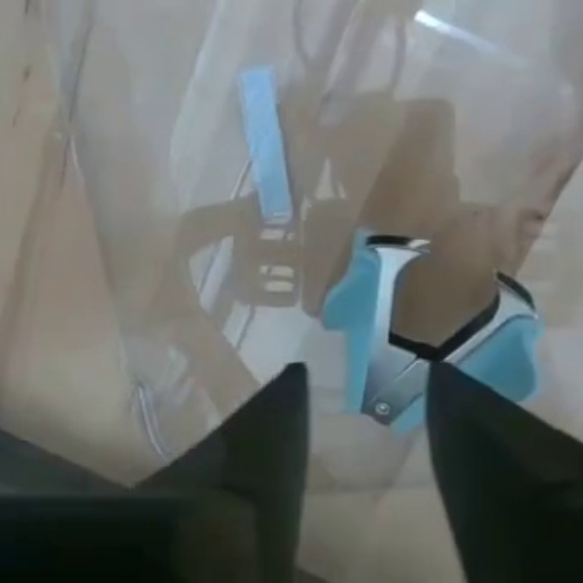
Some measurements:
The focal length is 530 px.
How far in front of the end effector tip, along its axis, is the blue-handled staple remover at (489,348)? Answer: Around 1.4 cm to go.
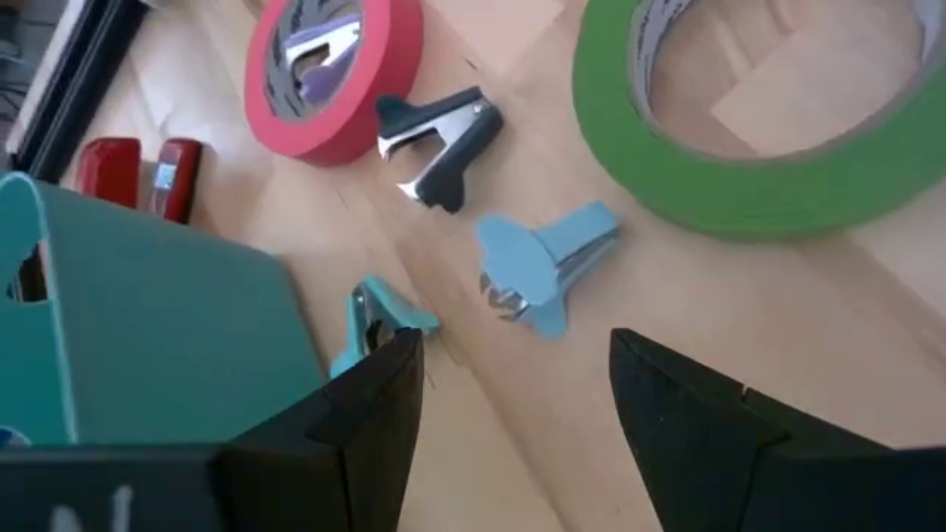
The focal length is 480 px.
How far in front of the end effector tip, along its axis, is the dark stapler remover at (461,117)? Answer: Around 12.4 cm to go.
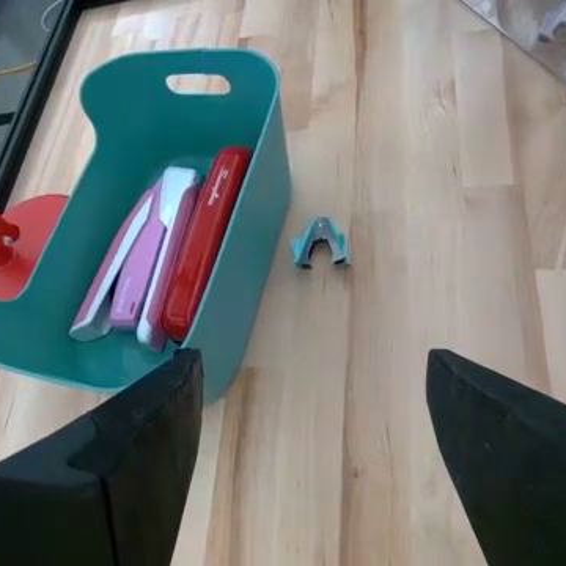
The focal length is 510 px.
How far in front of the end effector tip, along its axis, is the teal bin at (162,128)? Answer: Around 40.0 cm to go.
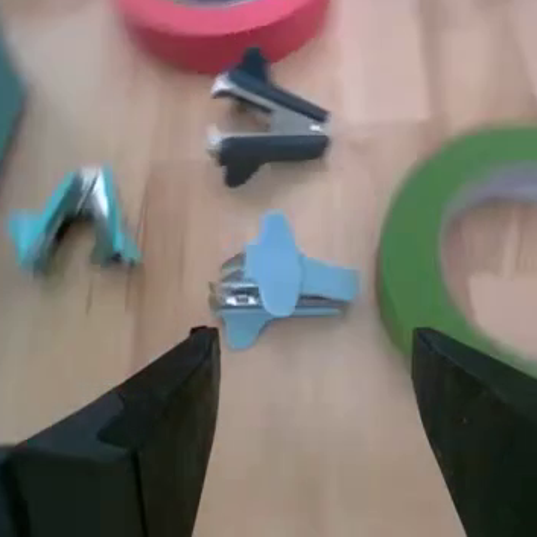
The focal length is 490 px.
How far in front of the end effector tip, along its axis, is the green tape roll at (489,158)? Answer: Around 10.2 cm to go.
